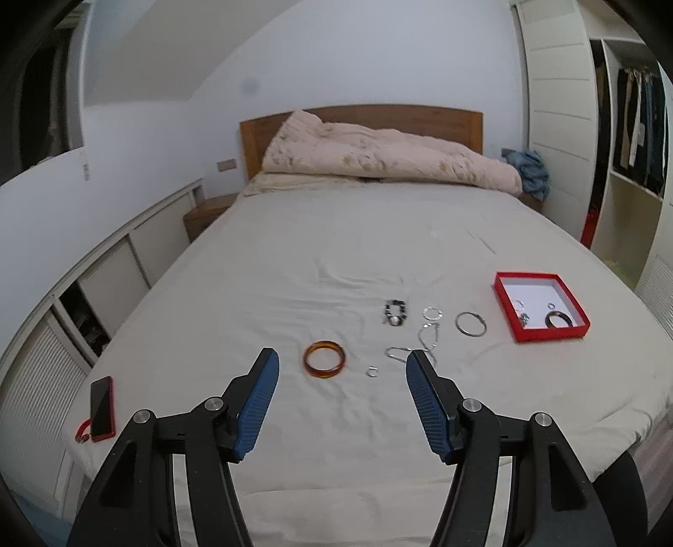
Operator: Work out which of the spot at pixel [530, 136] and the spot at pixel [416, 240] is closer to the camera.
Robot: the spot at pixel [416, 240]
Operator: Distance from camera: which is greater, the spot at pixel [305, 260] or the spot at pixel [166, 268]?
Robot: the spot at pixel [166, 268]
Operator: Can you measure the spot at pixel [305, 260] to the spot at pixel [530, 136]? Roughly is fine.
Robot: roughly 218 cm
